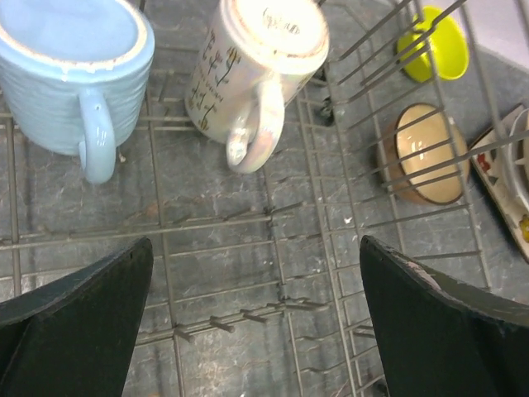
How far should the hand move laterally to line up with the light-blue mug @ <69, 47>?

0.111 m to the left

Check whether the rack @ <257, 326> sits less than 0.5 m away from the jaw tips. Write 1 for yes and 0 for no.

1

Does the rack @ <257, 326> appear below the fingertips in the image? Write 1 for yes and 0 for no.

1

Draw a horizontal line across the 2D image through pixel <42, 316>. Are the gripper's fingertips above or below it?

above

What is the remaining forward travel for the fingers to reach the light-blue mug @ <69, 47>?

approx. 0.126 m

